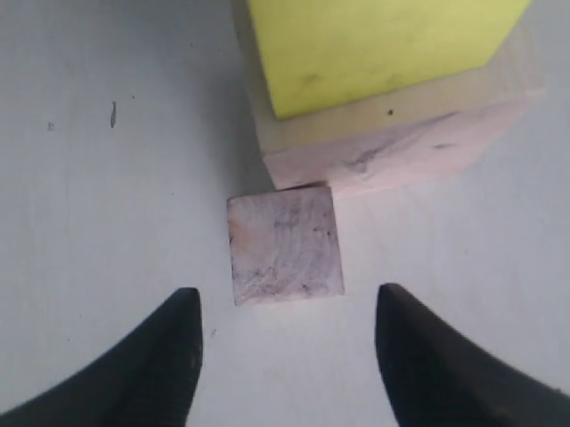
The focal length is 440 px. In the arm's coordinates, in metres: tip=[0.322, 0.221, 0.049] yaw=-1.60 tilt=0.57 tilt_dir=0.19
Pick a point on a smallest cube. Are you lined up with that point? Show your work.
Smallest cube: pixel (283, 237)
Spot straight below the gripper: (305, 305)
Offset right in the image ≈ -0.005 m
Offset up in the image ≈ 0.026 m
Image right, in the arm's axes = (cos(yaw), sin(yaw)) = (cos(-1.60), sin(-1.60)) = (-0.029, -1.000)
Image up, in the arm's axes = (-sin(yaw), cos(yaw)) = (1.000, -0.029)
Move = offset right · image right + offset up · image up = -0.005 · (-0.029, -1.000) + 0.026 · (1.000, -0.029) = (0.026, 0.004) m
Target = tip + move = (0.322, 0.221) + (0.026, 0.004) = (0.348, 0.225) m
Length of the move = √(0.026² + 0.004²) = 0.026 m
Lined up (within 0.02 m)? 0.026 ≥ 0.02, so no
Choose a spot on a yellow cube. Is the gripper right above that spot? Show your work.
Yellow cube: pixel (331, 52)
Spot straight below the gripper: (305, 305)
Offset right in the image ≈ 0.012 m
Offset up in the image ≈ 0.059 m
Image right, in the arm's axes = (cos(yaw), sin(yaw)) = (cos(-1.60), sin(-1.60)) = (-0.029, -1.000)
Image up, in the arm's axes = (-sin(yaw), cos(yaw)) = (1.000, -0.029)
Move = offset right · image right + offset up · image up = 0.012 · (-0.029, -1.000) + 0.059 · (1.000, -0.029) = (0.059, -0.014) m
Target = tip + move = (0.322, 0.221) + (0.059, -0.014) = (0.381, 0.207) m
Length of the move = √(0.059² + (-0.014)²) = 0.061 m
Lined up (within 0.02 m)? 0.061 ≥ 0.02, so no
